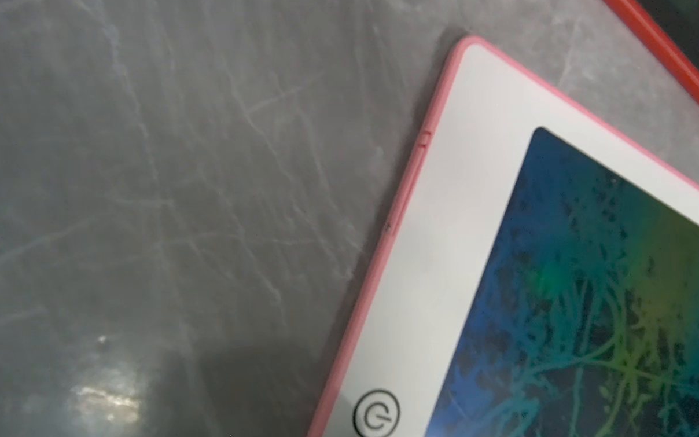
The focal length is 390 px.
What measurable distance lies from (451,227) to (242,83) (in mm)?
60

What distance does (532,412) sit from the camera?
0.10 meters

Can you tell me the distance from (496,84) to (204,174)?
0.251ft

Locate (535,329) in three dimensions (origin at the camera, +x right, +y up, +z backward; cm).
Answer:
(5.3, -2.9, -10.4)

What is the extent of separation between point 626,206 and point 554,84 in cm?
4.1

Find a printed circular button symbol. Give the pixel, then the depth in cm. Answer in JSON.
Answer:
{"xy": [376, 415], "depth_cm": 9.4}

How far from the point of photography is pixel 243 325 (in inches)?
3.57

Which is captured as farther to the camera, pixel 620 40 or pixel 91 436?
pixel 620 40

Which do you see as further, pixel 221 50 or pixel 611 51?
pixel 611 51

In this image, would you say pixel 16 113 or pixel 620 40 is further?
pixel 620 40

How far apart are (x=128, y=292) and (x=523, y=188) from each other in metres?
0.10

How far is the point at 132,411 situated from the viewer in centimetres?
8.6

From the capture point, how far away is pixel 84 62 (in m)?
0.09

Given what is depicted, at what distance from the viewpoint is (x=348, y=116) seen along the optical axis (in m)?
0.10

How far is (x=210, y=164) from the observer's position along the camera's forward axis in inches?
3.56

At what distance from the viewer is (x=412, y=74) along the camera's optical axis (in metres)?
0.10

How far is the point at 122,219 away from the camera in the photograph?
0.284ft

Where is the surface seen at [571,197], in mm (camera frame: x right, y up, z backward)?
(64, 5, -108)
